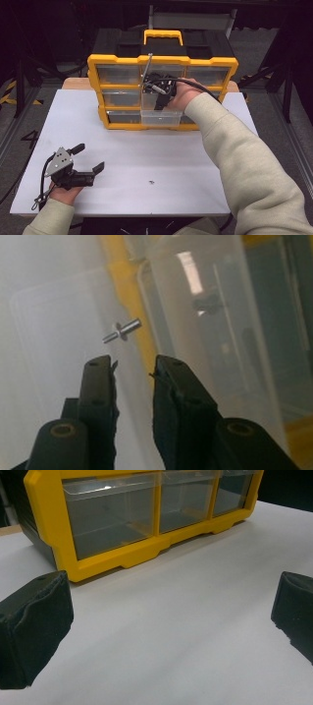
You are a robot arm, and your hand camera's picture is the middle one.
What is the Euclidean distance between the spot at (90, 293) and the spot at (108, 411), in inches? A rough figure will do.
Roughly 8 inches
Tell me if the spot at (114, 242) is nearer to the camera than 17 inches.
Yep
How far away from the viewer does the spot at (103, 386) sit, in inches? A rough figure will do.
Roughly 3 inches
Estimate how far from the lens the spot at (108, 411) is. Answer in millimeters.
Roughly 76 millimeters
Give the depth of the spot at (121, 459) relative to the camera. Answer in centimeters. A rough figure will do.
Roughly 27 centimeters
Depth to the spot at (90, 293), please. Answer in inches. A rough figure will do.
Roughly 10 inches
